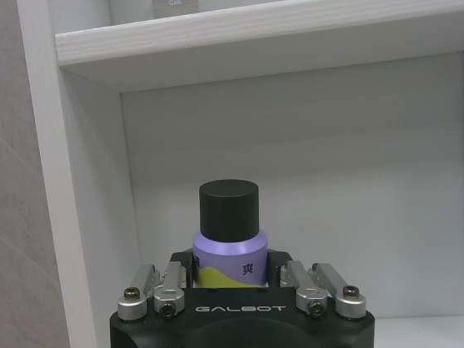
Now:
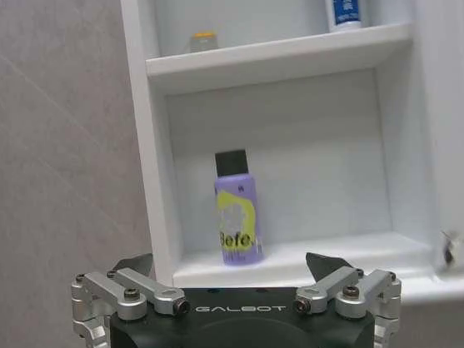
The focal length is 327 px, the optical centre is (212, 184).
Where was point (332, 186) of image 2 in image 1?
[380, 242]
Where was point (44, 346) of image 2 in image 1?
out of view
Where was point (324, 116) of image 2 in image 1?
[373, 131]
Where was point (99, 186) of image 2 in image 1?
[27, 224]
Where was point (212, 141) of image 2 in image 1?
[193, 165]
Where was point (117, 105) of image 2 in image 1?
hidden
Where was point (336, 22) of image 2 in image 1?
out of view
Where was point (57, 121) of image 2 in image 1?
out of view
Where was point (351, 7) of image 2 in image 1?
out of view
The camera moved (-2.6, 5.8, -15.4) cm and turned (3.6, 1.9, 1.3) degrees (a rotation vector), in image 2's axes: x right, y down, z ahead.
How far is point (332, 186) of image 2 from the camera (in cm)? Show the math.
Match in image 1: (380, 242)
Lens distortion: small
With the camera's turn undone = (380, 242) rotated by (-3.6, -1.9, -1.3) degrees = (370, 259)
Parallax in y = 259 − 186 = 73 px
Pixels from centre = 259 − 184 = 75 px
Depth = (focal length × move down − pixels from centre × move ahead) ÷ parallax = (327 × 5.8 − 75 × (-15.4)) ÷ 73 = (1896.6 − (-1155)) ÷ 73 = 3051.6 ÷ 73 = 41.8 cm
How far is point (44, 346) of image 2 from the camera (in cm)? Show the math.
Match in image 1: out of view, so can't triangulate
Estimated depth ≈ 46.2 cm
